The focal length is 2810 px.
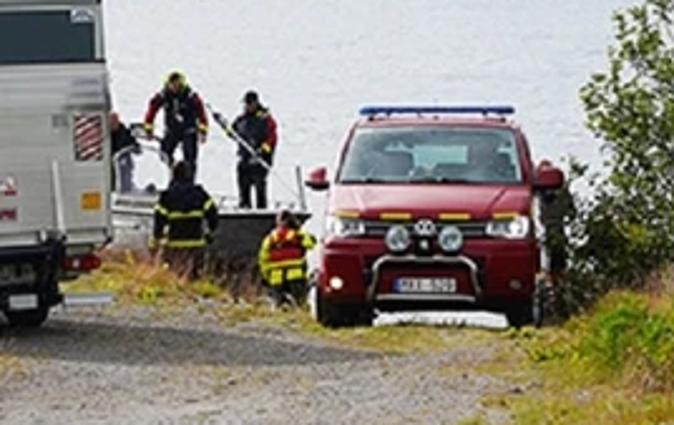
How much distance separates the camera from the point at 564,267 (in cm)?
2417

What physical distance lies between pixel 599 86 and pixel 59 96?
5193 mm

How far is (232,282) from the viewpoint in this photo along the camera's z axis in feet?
90.3

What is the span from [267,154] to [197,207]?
4814 mm

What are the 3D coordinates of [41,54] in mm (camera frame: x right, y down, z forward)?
(-2230, -1197, 21135)

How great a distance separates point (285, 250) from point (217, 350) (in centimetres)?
463

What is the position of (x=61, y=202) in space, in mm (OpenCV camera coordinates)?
(-2088, -76, 21249)

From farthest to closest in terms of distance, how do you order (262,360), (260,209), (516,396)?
(260,209), (262,360), (516,396)

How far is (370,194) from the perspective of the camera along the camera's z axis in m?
22.1

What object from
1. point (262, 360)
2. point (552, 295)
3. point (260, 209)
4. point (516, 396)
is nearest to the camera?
point (516, 396)

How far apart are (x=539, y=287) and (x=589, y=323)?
302 centimetres

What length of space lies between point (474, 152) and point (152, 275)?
4.39 m

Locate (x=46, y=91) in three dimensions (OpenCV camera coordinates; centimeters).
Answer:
(-219, -91, 2108)

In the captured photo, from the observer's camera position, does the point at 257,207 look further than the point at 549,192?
Yes

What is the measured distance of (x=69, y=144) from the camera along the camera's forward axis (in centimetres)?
2120

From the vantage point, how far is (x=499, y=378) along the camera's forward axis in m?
17.4

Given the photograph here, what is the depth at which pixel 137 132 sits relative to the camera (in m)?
31.0

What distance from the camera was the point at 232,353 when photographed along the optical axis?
2006 cm

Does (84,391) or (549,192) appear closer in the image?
(84,391)

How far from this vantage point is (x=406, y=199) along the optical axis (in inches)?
864

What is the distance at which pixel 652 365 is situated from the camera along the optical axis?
52.5 ft

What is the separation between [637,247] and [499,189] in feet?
7.16
